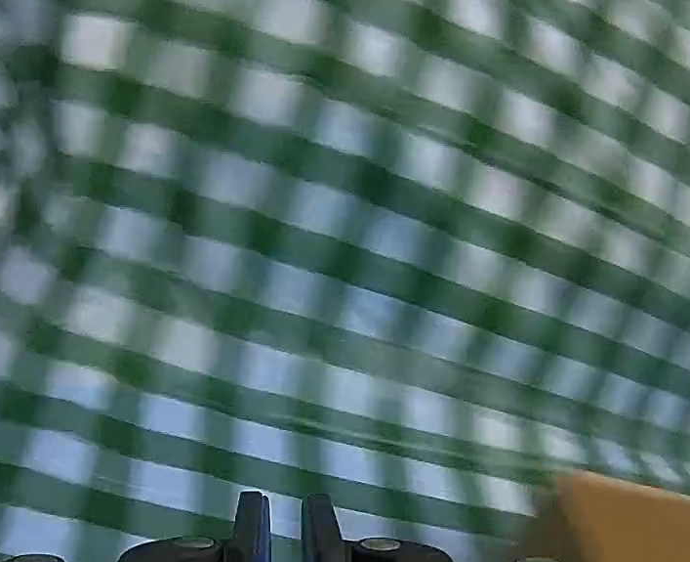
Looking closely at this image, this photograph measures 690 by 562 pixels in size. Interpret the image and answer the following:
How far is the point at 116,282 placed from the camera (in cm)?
45.9

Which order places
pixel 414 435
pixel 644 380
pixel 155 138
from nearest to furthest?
1. pixel 155 138
2. pixel 414 435
3. pixel 644 380

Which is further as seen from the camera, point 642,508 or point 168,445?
point 168,445

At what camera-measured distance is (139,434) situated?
40.4 cm

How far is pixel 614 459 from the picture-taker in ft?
1.87

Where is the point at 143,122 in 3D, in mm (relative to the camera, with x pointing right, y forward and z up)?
(-129, 451, 104)

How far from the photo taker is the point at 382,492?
453mm

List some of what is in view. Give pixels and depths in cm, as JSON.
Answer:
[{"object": "checked cover", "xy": [308, 169], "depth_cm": 47.7}]

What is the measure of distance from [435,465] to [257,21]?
0.32 meters

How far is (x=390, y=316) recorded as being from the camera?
0.52m

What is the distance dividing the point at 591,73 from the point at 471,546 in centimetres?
34.2

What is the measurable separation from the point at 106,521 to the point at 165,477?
51mm

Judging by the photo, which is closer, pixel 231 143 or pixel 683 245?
pixel 231 143

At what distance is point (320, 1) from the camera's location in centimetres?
45.1

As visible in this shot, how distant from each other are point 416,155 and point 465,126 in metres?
0.04

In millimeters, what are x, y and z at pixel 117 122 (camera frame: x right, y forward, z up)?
(-145, 445, 104)

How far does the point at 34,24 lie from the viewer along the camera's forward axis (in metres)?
0.40

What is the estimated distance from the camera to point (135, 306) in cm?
46.1
